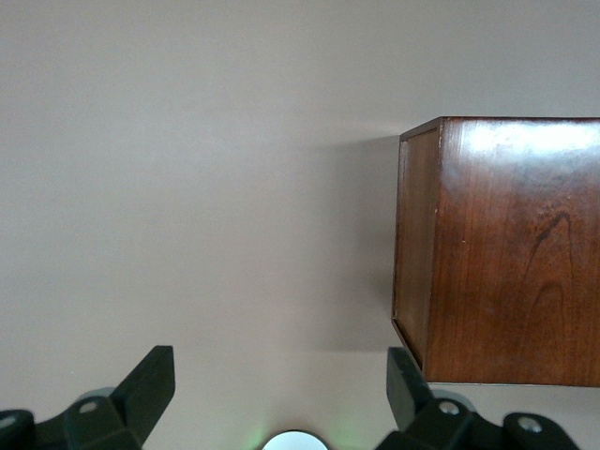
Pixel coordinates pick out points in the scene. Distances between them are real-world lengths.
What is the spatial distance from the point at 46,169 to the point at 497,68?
2.711 feet

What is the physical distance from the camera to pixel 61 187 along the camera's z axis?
670 millimetres

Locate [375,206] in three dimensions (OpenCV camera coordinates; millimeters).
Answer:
(131, -40, 658)

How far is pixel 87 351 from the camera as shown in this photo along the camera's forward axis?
715 mm

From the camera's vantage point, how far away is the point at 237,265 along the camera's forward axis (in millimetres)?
682

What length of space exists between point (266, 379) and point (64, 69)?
0.682m

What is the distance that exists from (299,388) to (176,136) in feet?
1.747

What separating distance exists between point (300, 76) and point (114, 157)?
14.41 inches

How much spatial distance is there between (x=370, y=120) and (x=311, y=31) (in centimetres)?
18.2

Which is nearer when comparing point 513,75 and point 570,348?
point 570,348

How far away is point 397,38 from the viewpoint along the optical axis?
0.617m

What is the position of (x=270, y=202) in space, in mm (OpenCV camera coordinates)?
(-59, -49, 663)

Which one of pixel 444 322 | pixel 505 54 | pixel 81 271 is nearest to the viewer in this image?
pixel 444 322

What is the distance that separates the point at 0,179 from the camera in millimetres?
671

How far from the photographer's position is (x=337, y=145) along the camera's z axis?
2.117 ft

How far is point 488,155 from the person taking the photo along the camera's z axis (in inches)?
17.07

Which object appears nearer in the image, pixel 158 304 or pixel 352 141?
pixel 352 141

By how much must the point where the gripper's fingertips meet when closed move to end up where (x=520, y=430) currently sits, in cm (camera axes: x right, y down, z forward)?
(6.7, -1.0, -7.0)

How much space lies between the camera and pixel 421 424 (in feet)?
0.329

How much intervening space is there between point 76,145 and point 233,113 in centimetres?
29.7

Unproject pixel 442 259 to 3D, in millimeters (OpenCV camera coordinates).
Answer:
(174, 38, 454)

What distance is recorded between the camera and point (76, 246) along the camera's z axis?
685 millimetres

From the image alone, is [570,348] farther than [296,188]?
No

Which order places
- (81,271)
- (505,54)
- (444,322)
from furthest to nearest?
(81,271) → (505,54) → (444,322)

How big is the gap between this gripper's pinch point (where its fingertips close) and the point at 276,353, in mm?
571

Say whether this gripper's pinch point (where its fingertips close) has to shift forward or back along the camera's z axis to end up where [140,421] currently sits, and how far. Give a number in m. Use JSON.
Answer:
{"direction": "back", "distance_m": 0.043}

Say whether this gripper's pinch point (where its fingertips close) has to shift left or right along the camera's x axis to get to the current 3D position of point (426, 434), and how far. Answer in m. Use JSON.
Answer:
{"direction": "right", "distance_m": 0.042}
